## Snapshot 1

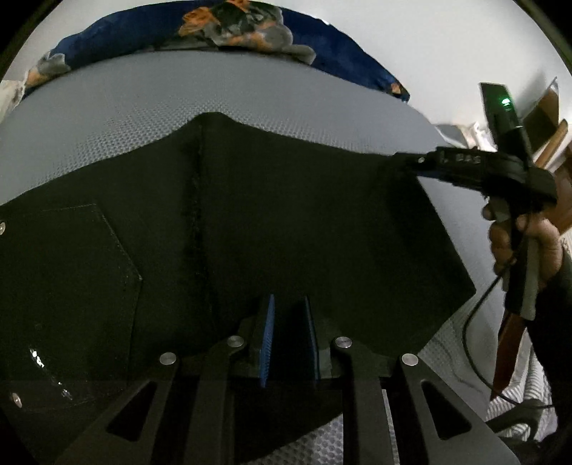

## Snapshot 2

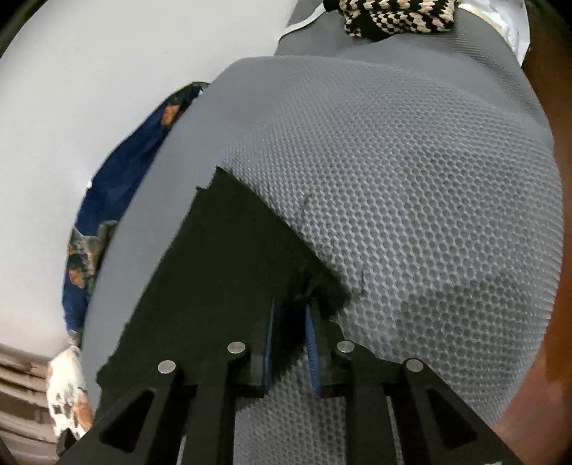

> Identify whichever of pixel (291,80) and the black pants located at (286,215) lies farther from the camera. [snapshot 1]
Farther: pixel (291,80)
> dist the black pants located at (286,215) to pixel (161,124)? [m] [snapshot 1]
Roughly 0.157 m in a straight line.
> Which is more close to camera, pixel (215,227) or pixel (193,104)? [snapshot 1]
The closer one is pixel (215,227).
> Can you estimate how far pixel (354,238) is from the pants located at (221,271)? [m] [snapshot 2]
I get 0.107 m.
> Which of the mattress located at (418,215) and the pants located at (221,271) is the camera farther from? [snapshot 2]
The pants is the farther one.
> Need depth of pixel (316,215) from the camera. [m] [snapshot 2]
The depth is 0.153 m.
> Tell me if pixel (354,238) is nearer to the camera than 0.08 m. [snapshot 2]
nope
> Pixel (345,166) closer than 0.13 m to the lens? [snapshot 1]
nope
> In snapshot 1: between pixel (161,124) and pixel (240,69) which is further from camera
Pixel (240,69) is farther.
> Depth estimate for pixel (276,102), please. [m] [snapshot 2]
0.232 m or so.
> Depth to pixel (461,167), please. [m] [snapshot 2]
It's about 0.105 m away.
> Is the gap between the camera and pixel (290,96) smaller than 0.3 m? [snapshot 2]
yep
